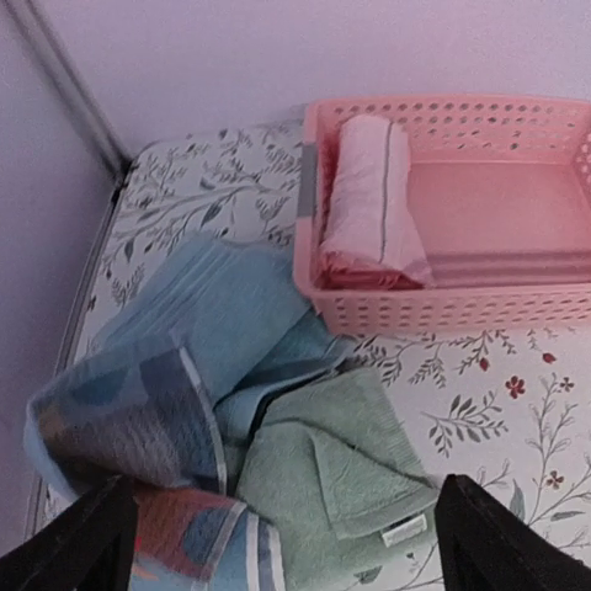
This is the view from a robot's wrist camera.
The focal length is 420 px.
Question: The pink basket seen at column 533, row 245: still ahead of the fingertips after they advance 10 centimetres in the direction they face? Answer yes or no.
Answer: yes

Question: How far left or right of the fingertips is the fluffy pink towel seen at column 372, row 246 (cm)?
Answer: 6.1 to the right

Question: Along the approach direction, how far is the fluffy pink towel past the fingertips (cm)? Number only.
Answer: 21.7

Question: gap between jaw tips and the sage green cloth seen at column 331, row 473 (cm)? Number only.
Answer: 16.8

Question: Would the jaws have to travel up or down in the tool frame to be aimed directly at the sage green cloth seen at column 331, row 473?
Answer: down

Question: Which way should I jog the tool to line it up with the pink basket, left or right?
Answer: right

